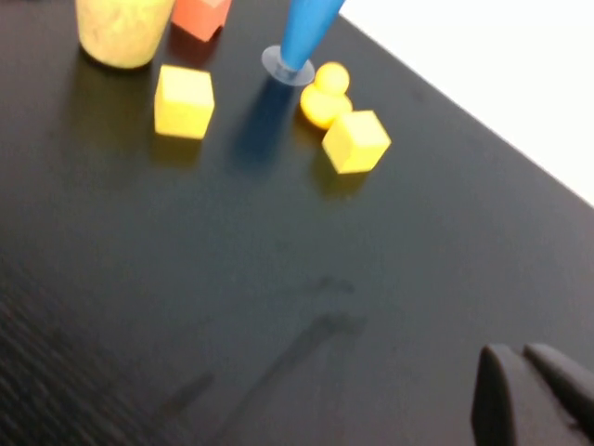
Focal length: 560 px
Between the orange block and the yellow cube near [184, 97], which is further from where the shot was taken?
the orange block
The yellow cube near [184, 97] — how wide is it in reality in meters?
0.043 m
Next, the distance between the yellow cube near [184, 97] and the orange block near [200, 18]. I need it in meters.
0.127 m
